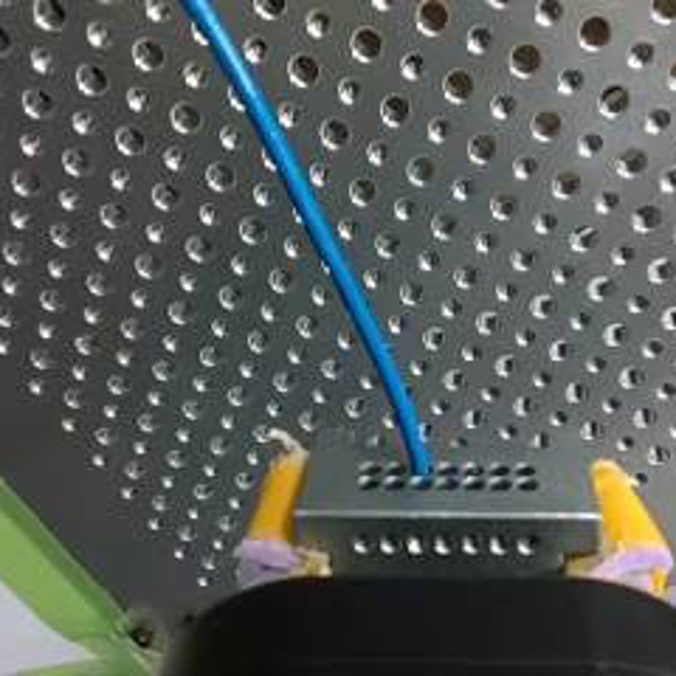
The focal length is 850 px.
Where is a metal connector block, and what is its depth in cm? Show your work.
Pixel: (494, 516)
Endpoints: (300, 500), (598, 527)
Span in pixels = √((598 − 300)² + (527 − 500)²) = 299 px
Physical span ≈ 4.0 cm
Distance from the camera = focal length × physical span ÷ span in pixels = 850 × 4.0 ÷ 299 = 11.4 cm
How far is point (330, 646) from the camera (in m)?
0.077
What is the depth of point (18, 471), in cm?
35.1
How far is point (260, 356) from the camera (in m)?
0.308
